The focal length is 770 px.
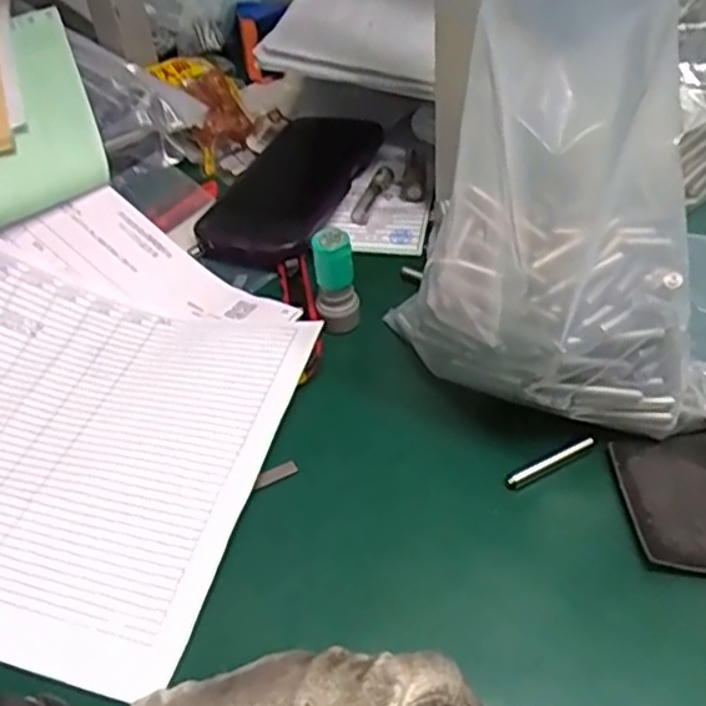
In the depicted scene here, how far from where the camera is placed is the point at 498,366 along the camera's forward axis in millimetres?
343

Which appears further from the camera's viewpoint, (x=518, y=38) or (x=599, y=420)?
(x=599, y=420)

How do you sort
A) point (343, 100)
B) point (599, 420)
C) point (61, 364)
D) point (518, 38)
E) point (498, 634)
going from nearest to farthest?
point (518, 38) < point (498, 634) < point (599, 420) < point (61, 364) < point (343, 100)

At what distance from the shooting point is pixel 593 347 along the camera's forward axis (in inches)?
12.83

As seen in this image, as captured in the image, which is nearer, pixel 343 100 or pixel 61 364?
pixel 61 364

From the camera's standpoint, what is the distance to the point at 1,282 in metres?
0.45

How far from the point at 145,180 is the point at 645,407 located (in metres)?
0.38

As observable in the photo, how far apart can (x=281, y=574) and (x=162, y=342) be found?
17.1 cm

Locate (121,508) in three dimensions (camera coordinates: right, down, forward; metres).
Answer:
(-0.108, 0.073, 0.363)

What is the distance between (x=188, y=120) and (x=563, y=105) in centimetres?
38.4

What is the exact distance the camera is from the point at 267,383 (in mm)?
410

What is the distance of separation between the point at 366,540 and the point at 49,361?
0.21 meters

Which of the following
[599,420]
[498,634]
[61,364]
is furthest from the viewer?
[61,364]

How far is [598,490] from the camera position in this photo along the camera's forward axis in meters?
0.36

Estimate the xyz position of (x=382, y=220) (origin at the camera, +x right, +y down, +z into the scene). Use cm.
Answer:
(2.1, -9.2, 53.1)

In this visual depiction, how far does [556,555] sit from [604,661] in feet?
0.16

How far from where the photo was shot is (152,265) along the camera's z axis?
484 millimetres

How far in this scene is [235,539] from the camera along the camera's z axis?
346 millimetres

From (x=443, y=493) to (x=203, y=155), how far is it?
0.35 m

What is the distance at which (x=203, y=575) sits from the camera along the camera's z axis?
13.39 inches

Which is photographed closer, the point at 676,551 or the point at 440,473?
the point at 676,551

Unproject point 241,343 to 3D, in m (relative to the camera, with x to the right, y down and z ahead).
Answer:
(-0.063, -0.005, 0.439)

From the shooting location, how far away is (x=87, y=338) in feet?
1.47
